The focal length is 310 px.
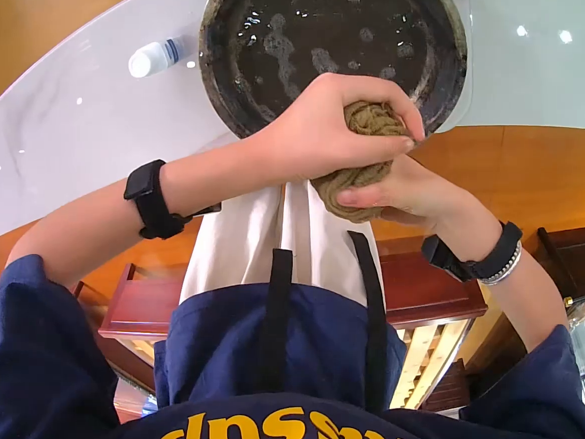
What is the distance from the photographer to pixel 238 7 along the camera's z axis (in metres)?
0.366

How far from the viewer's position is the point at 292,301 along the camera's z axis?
417mm

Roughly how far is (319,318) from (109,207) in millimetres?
307

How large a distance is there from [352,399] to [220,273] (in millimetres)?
283

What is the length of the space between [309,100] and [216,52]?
11.42 inches

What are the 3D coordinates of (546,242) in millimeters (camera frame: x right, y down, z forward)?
(1403, 93, 1270)

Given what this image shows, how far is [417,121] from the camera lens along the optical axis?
0.642ft

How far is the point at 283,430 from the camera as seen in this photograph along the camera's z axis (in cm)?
15.2

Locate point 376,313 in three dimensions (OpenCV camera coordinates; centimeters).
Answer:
(12.4, 13.6, 42.7)

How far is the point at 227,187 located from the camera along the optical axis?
0.659 feet

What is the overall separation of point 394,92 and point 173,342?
0.407 meters

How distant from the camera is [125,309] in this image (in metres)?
1.384

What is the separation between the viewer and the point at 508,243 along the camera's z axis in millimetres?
236

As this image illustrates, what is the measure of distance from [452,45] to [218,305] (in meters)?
0.502

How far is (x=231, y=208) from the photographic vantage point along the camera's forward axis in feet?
1.944

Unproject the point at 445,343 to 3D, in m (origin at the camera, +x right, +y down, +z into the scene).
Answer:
(0.747, 0.585, 1.275)

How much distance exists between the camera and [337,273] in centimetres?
46.1
